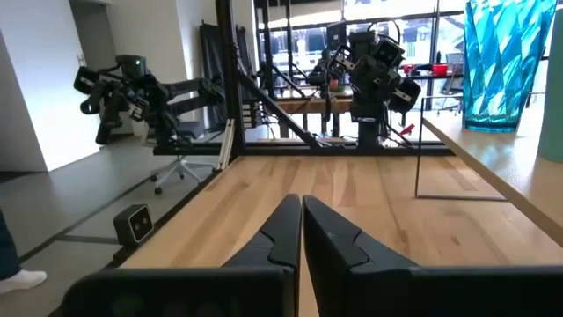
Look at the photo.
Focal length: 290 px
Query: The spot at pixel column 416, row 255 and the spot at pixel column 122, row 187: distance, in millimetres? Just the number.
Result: 2984
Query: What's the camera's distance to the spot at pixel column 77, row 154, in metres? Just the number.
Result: 3.350
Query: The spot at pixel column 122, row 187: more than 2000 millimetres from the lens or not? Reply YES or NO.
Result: YES
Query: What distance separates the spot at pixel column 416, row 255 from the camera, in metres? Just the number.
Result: 0.366
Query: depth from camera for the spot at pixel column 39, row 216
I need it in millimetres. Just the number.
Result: 2322
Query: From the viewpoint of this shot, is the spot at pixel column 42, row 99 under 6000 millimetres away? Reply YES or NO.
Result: YES
